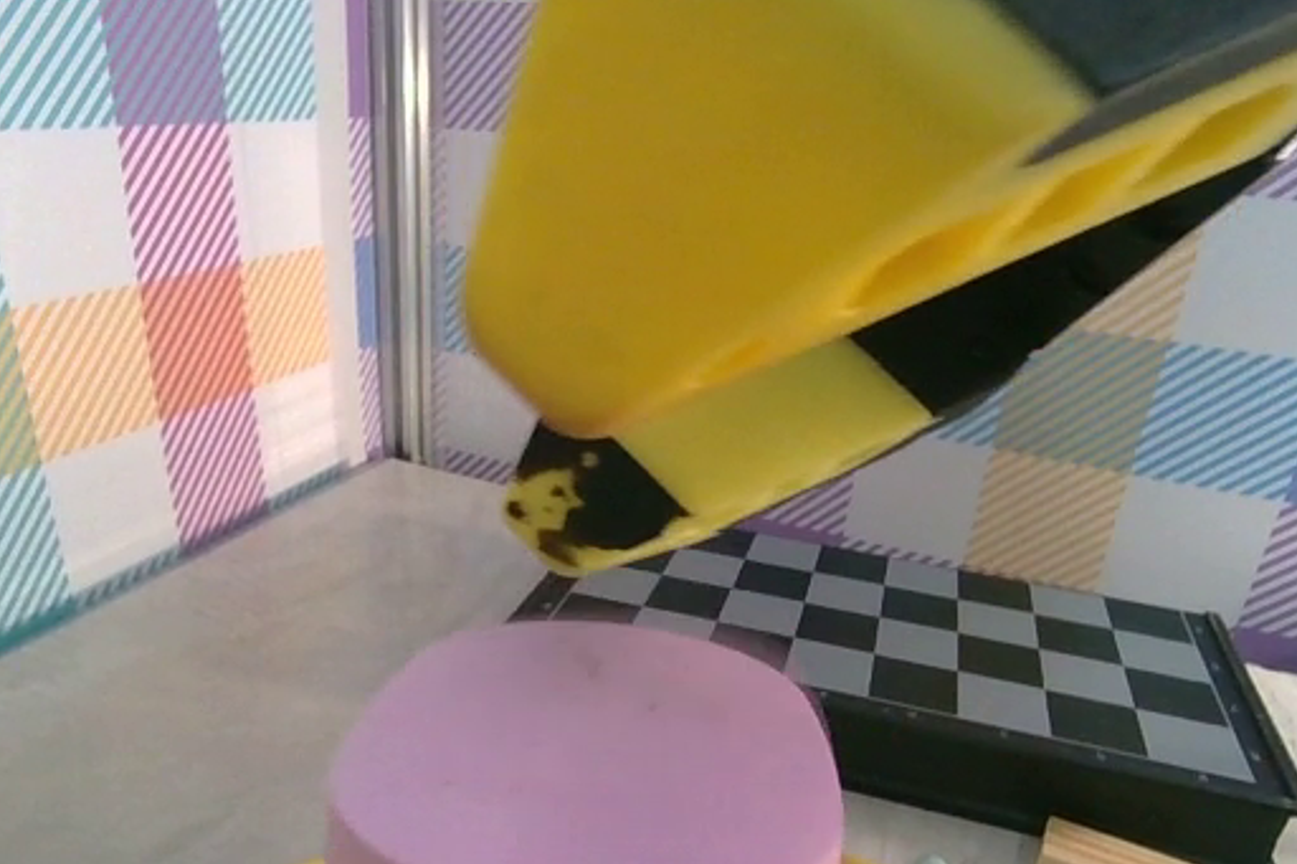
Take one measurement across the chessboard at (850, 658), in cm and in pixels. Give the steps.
Actual span ~ 35.5 cm
Edge pixels: (541, 583), (1292, 766)
Apparent span = sqrt((1292 - 541)**2 + (766 - 583)**2) = 773 px
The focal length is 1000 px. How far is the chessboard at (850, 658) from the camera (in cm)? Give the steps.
Distance from the camera = focal length * actual span / apparent span = 1000 * 35.5 / 773 = 45.9 cm
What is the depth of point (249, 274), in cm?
68.2
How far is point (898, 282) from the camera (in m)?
0.070
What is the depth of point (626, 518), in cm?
14.0
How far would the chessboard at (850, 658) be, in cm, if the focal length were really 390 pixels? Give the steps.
Distance from the camera = focal length * actual span / apparent span = 390 * 35.5 / 773 = 17.9 cm
